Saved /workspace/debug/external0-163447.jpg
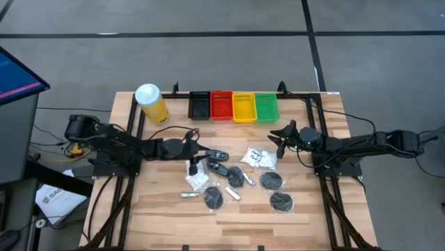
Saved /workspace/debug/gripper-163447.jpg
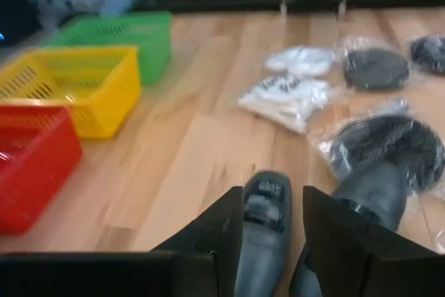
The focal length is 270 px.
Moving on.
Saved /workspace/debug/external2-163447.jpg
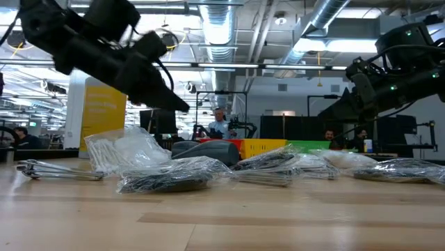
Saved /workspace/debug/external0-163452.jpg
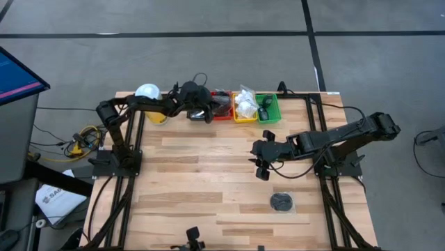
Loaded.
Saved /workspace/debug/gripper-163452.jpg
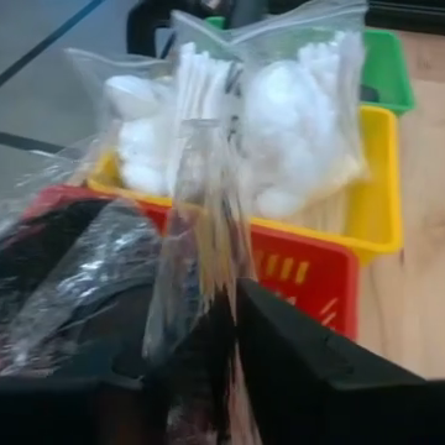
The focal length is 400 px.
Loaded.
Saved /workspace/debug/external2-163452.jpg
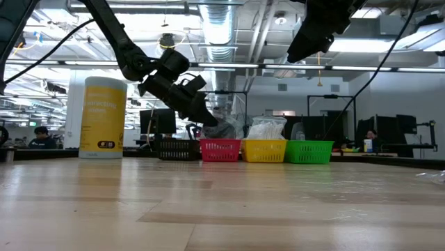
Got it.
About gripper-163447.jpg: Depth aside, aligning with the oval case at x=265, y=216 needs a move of 0.002 metres left and 0.042 metres down.
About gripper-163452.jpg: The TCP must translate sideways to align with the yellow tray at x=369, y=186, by 0.097 metres right.
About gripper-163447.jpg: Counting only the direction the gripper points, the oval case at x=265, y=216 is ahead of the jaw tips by 0.050 metres.
